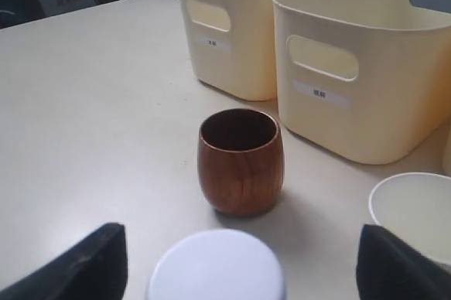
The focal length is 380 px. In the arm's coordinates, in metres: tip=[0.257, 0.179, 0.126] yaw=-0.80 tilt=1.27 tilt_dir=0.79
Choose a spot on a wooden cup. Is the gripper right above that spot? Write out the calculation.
Wooden cup: at (237, 191)
Spot straight below the gripper: (244, 250)
Gap right in the image ≈ -0.011 m
Gap up in the image ≈ 0.142 m
Image right, in the arm's axes = (cos(yaw), sin(yaw)) = (cos(-0.80), sin(-0.80)) = (0.697, -0.717)
Image up, in the arm's axes = (-sin(yaw), cos(yaw)) = (0.717, 0.697)
Move = gap right × image right + gap up × image up = -0.011 × (0.697, -0.717) + 0.142 × (0.717, 0.697) = (0.094, 0.107) m
Goal = tip + move = (0.257, 0.179) + (0.094, 0.107) = (0.351, 0.286) m
Distance to move = √(0.094² + 0.107²) = 0.142 m
Lined up (within 0.02 m)? 0.142 ≥ 0.02, so no
